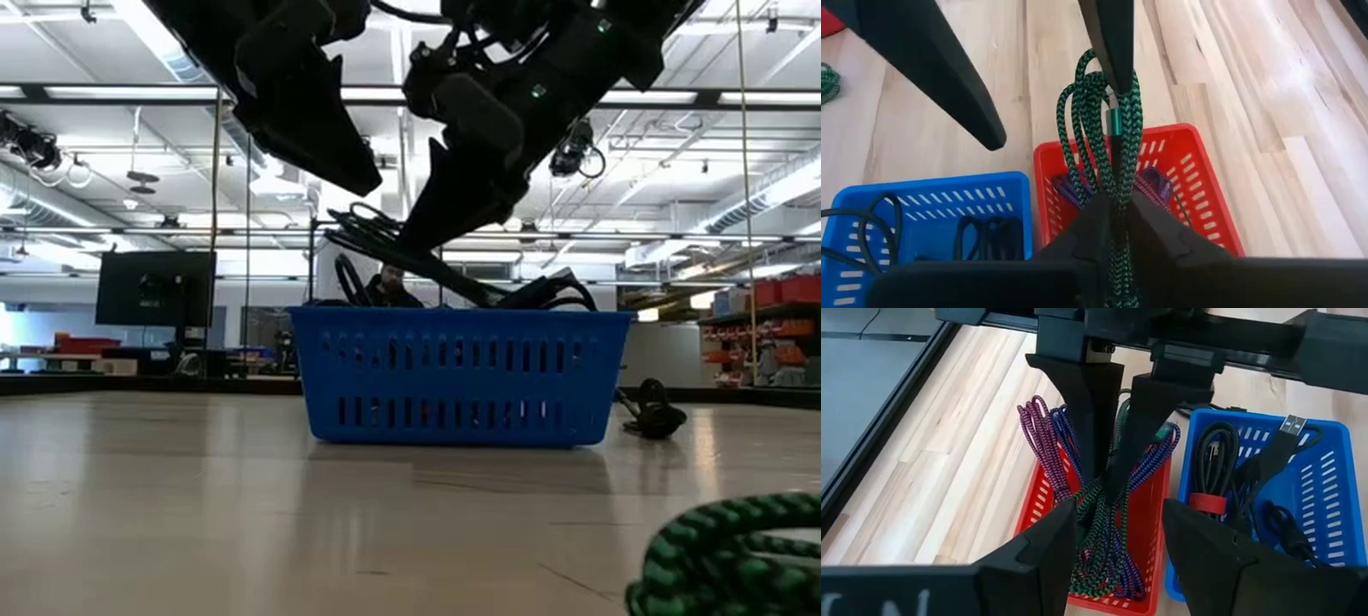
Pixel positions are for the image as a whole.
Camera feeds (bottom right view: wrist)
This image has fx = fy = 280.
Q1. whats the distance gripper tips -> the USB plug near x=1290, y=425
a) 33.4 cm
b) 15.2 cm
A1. b

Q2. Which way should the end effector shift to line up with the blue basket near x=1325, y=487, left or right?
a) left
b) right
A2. b

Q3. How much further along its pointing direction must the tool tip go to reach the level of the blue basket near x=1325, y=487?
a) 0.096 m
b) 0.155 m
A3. a

